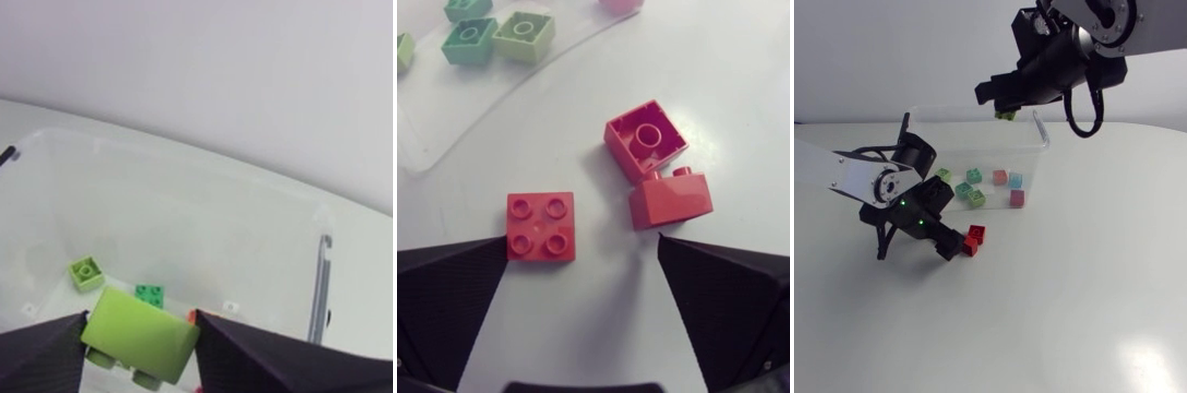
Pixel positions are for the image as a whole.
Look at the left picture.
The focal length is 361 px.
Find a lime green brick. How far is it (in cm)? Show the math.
Position in the image: (133, 330)
Edge pixels: (87, 318), (187, 362)
Size in the image = √((187 - 87)² + (362 - 318)²) = 109 px
Physical size ≈ 3.0 cm
Depth = focal length × physical size / size in the image = 361 × 3.0 / 109 = 9.9 cm
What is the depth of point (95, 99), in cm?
63.6
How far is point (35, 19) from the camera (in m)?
0.55
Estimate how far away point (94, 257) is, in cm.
41.5
